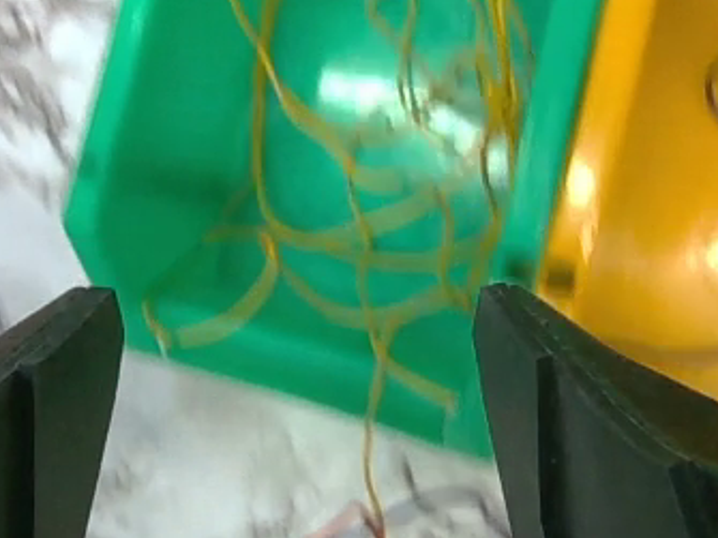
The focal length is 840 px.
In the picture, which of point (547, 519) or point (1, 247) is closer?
point (547, 519)

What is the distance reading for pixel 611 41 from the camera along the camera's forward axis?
0.182 m

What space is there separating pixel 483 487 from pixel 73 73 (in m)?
0.204

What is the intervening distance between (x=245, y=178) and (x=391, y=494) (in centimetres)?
11.4

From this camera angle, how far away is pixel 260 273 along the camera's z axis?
0.283 m

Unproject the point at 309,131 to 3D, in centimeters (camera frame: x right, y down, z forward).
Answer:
(-1.7, -4.6, 28.1)

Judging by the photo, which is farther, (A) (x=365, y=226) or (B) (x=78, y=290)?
(A) (x=365, y=226)

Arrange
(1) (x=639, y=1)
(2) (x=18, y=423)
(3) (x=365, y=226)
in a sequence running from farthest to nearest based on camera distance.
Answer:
(3) (x=365, y=226) → (1) (x=639, y=1) → (2) (x=18, y=423)

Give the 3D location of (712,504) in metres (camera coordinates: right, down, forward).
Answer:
(0.025, 0.017, 0.062)

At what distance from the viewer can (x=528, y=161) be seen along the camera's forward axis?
0.187 metres

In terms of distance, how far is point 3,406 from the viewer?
9.6 cm

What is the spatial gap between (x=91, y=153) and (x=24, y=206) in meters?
0.107

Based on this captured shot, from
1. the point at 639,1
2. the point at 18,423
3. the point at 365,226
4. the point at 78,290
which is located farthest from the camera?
the point at 365,226

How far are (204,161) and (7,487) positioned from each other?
0.176m

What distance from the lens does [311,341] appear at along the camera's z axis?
240mm

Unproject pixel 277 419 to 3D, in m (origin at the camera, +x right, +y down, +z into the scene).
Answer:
(-0.028, 0.050, 0.288)

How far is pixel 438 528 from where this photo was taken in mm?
278

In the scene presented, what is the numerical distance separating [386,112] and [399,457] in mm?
113

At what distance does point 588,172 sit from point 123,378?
187 millimetres

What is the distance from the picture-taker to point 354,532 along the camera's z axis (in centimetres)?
28.3

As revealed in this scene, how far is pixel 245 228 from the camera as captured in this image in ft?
0.934

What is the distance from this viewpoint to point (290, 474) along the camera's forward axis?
0.288 meters

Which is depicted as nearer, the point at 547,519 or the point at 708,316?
the point at 547,519
